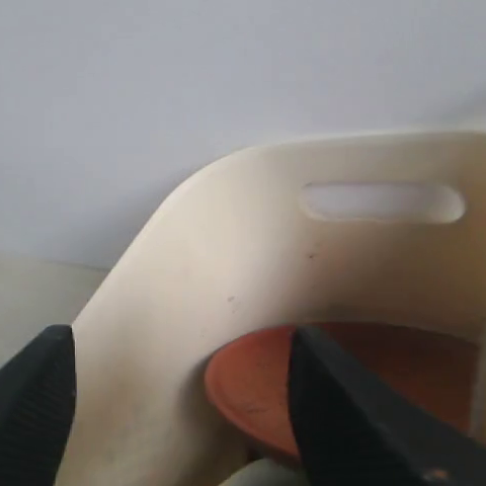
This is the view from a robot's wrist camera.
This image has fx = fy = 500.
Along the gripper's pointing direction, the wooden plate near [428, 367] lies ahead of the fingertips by 10.4cm.
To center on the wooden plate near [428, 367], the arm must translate right.
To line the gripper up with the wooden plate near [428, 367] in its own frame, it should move 12.4cm right and 8.0cm down.
